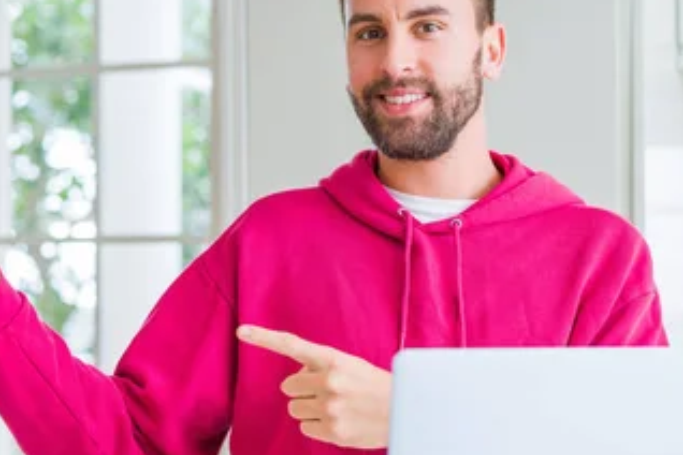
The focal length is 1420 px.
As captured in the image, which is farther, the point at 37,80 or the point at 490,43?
the point at 37,80

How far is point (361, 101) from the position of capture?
6.16 ft

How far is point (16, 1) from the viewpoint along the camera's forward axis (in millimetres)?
3436

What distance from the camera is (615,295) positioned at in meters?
1.86

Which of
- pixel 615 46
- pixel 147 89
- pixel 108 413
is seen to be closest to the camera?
pixel 108 413

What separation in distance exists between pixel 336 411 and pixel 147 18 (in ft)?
7.48

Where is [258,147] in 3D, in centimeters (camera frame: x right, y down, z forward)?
(-17, -17, 296)

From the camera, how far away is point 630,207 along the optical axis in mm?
2673

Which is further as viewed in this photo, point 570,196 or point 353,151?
point 353,151

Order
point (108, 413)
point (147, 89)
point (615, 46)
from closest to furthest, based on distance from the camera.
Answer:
point (108, 413), point (615, 46), point (147, 89)

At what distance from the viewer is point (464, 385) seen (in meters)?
1.14

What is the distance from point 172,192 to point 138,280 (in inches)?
9.5

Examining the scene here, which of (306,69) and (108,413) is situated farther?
(306,69)

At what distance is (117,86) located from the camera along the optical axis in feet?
11.0

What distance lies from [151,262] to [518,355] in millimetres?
2235

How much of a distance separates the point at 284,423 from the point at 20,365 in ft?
1.21

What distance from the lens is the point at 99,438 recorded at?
1.77 m

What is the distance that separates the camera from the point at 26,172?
11.1 feet

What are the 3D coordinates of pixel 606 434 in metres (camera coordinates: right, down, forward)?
(0.22, 0.17, 1.18)

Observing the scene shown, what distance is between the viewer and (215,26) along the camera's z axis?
3146mm

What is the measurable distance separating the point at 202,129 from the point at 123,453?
5.30 feet

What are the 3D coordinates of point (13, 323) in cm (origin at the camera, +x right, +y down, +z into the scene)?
(-38, 11, 163)

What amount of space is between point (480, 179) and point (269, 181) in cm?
99
